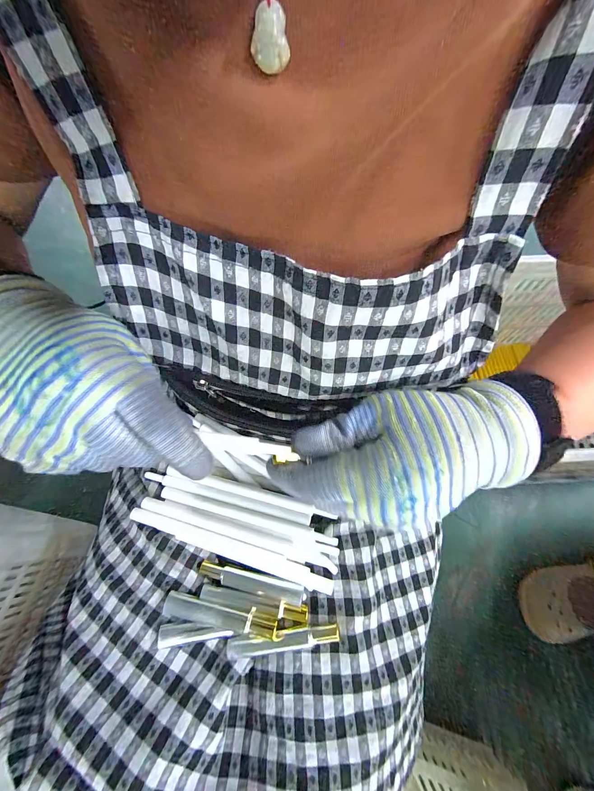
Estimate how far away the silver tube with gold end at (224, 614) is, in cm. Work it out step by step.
Opposite edges: (163, 608), (274, 626)
Real size ≈ 8.7 cm
Size in pixels = √((274 − 163)² + (626 − 608)²) = 112 px
Focal length ≈ 290 px
Depth = focal length × real size / size in pixels = 290 × 8.7 / 112 = 22.5 cm
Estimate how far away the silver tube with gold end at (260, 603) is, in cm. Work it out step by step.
Opposite edges: (200, 592), (308, 615)
Real size ≈ 8.8 cm
Size in pixels = √((308 − 200)² + (615 − 592)²) = 110 px
Depth = focal length × real size / size in pixels = 290 × 8.8 / 110 = 23.2 cm
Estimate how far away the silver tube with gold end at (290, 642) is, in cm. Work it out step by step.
Opposite edges: (226, 650), (339, 634)
Real size ≈ 8.6 cm
Size in pixels = √((339 − 226)² + (650 − 634)²) = 114 px
Depth = focal length × real size / size in pixels = 290 × 8.6 / 114 = 21.9 cm
